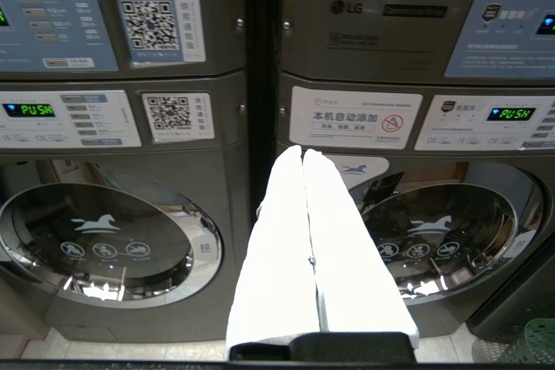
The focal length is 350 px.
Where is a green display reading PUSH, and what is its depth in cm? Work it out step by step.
Pixel: (19, 110)
Opposite edges: (5, 110), (52, 110)
Size in pixels = 52 - 5 = 47 px
Actual size ≈ 6.8 cm
Depth = focal length · actual size / size in pixels = 350 · 6.8 / 47 = 50.6 cm
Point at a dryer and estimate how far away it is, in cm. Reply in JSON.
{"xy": [442, 90], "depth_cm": 50.2}
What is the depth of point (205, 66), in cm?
48.4
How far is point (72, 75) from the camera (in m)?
0.472
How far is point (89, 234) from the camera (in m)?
0.760
